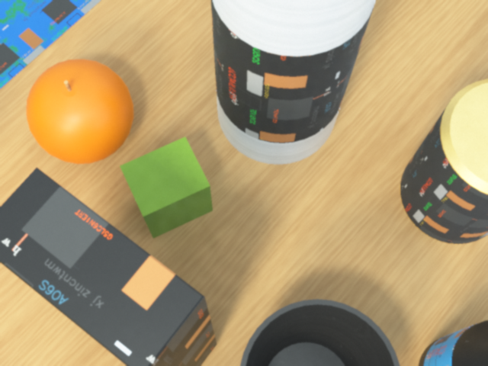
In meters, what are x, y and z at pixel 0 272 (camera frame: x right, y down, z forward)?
(-0.166, 0.061, 0.462)

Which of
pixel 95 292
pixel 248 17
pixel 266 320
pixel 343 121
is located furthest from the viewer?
pixel 343 121

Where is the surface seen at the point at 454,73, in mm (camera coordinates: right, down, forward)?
(159, -83, 516)

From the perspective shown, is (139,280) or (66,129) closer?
(139,280)

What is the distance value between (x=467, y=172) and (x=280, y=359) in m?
0.170

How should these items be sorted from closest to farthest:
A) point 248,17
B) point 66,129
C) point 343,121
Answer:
point 248,17, point 66,129, point 343,121

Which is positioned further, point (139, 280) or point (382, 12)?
point (382, 12)

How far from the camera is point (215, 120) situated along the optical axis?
0.501m

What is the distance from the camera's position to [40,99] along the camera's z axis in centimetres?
43.8

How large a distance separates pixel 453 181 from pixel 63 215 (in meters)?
0.220

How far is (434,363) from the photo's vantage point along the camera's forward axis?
1.337ft

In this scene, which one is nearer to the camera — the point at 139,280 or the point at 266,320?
the point at 139,280

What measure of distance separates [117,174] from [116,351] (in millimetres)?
237

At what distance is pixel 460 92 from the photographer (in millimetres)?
391

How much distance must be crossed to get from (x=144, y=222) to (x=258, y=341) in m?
0.136

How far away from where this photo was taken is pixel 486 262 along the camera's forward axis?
468 millimetres

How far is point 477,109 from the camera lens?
0.385 m

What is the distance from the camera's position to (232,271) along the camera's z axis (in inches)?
18.28

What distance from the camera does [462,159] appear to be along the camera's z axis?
14.75 inches

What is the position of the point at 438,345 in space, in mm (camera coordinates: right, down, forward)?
(119, 100, 418)

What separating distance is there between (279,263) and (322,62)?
16.3 centimetres

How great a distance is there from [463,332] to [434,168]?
0.095 meters

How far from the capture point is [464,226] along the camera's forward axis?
1.407 feet
